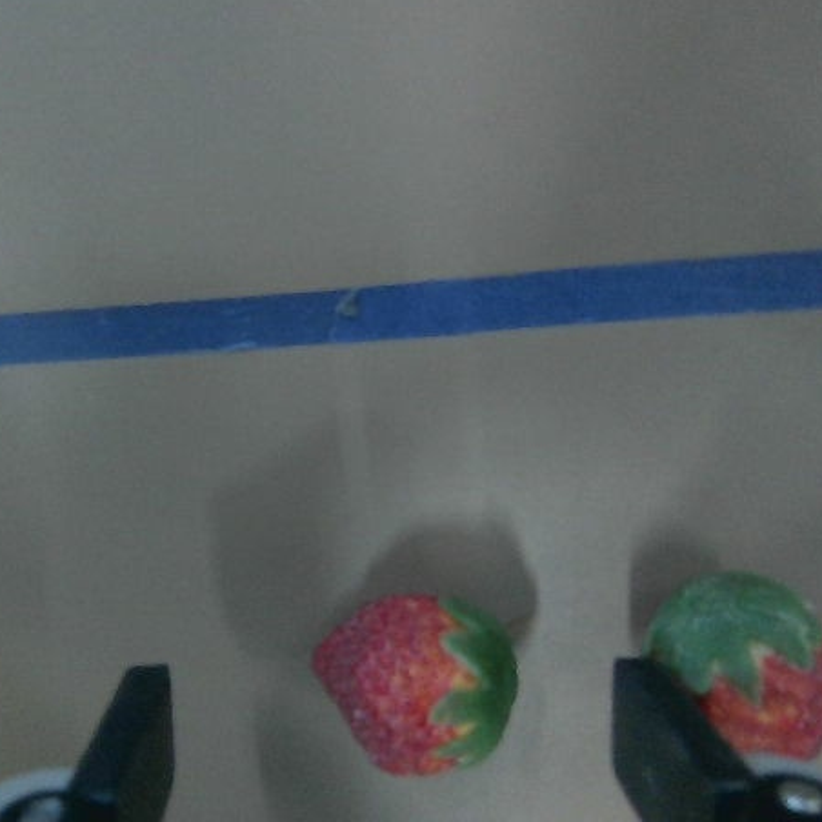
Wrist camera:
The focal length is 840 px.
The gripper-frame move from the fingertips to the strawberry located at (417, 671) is 3 mm to the right, 14 mm up and 23 mm back.
